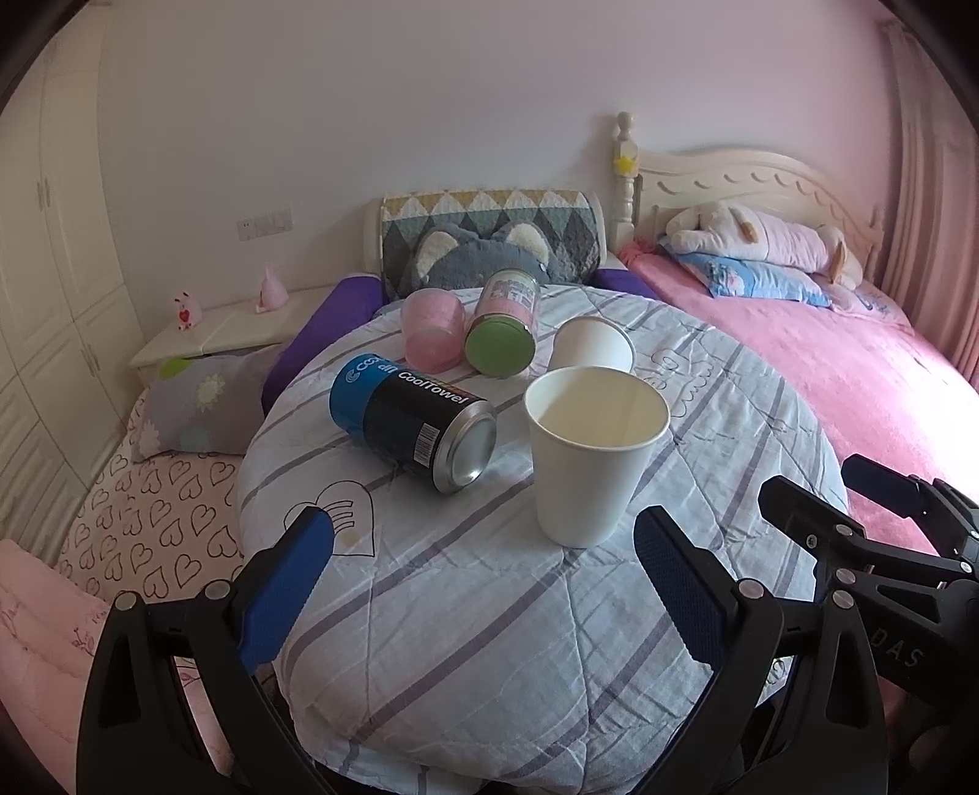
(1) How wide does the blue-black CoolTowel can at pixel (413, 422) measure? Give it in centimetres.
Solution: 5.7 centimetres
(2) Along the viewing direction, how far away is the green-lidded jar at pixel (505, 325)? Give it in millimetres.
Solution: 320 millimetres
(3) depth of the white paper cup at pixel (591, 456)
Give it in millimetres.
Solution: 153 millimetres
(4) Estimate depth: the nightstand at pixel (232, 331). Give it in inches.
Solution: 43.0 inches
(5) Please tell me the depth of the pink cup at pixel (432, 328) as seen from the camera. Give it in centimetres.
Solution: 33.1 centimetres
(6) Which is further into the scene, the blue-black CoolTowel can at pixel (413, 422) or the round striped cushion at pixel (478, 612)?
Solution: the blue-black CoolTowel can
